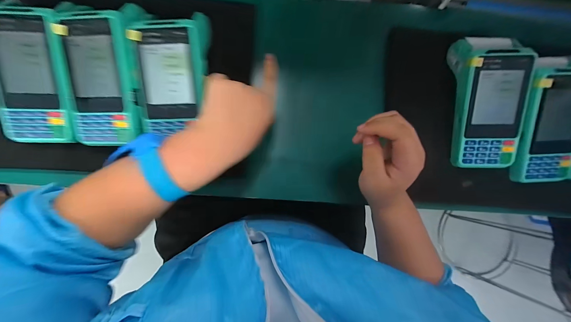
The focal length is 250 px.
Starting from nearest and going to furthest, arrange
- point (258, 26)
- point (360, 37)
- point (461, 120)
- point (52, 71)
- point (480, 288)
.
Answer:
point (52, 71), point (461, 120), point (360, 37), point (258, 26), point (480, 288)

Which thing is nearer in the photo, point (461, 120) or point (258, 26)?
point (461, 120)

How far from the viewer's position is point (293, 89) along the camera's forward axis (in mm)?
475

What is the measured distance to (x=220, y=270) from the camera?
23.7 centimetres

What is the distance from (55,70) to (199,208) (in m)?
0.290

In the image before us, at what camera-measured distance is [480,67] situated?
12.14 inches

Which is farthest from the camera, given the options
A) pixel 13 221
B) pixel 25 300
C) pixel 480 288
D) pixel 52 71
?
pixel 480 288

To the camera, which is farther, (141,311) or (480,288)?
(480,288)

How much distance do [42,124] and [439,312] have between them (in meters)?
0.467

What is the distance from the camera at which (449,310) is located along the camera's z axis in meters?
0.214

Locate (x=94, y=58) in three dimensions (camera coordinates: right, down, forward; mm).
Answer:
(-216, -116, 280)

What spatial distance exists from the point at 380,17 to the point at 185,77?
11.65 inches

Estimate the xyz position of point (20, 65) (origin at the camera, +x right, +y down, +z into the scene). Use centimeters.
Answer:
(-30.1, -10.8, 28.2)

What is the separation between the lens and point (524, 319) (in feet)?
2.870

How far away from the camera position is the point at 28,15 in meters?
0.269

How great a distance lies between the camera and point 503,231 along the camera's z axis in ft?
3.436

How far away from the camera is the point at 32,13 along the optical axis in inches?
10.58

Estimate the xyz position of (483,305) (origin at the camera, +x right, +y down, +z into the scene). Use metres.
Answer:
(0.833, 0.607, 1.042)

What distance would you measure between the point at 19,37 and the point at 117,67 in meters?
0.108

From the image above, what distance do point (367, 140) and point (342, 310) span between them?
157mm

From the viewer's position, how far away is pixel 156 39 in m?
0.280

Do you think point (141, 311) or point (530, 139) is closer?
point (141, 311)

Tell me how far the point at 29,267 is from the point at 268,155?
0.251 metres
